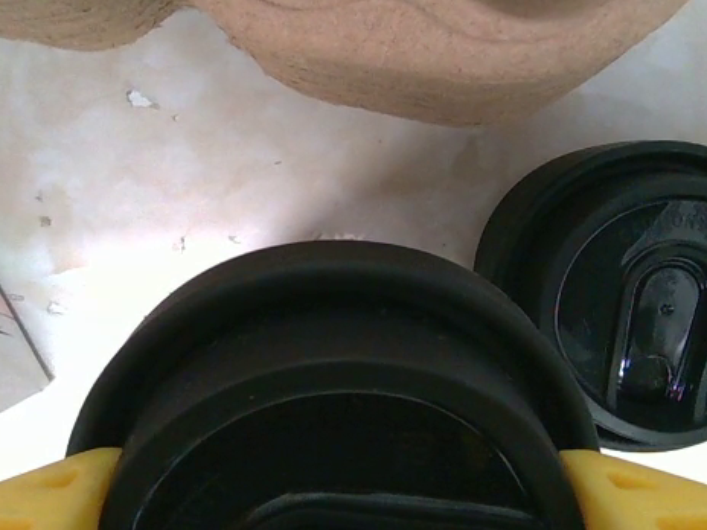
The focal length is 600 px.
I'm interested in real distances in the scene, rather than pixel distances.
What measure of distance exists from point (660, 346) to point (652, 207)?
0.124 ft

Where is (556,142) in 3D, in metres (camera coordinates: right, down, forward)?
(0.067, -0.040, 0.197)

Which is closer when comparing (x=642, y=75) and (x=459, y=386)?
(x=459, y=386)

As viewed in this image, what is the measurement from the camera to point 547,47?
0.324 feet

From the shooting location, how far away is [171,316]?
0.291ft

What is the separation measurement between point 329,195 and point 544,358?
0.121 meters

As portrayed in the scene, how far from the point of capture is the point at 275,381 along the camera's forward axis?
0.077 meters

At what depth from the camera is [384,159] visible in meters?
0.201

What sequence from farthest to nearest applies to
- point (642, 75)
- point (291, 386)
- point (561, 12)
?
point (642, 75) > point (561, 12) > point (291, 386)

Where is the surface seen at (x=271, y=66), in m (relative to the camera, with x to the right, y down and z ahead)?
(-0.018, -0.044, 0.132)

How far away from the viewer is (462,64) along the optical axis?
10.1cm

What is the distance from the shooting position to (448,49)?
101mm

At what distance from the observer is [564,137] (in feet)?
0.644

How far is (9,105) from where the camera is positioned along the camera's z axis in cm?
20.7

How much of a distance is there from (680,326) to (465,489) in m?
0.107

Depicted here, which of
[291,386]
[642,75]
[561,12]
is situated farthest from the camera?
[642,75]

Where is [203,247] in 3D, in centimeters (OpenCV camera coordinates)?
(-5.2, -0.6, 20.8)

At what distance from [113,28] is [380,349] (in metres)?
0.118

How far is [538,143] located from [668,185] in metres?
0.053

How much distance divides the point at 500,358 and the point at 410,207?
112 mm

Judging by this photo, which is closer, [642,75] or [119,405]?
[119,405]

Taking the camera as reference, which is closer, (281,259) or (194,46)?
(281,259)

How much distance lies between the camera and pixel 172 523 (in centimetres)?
8.1
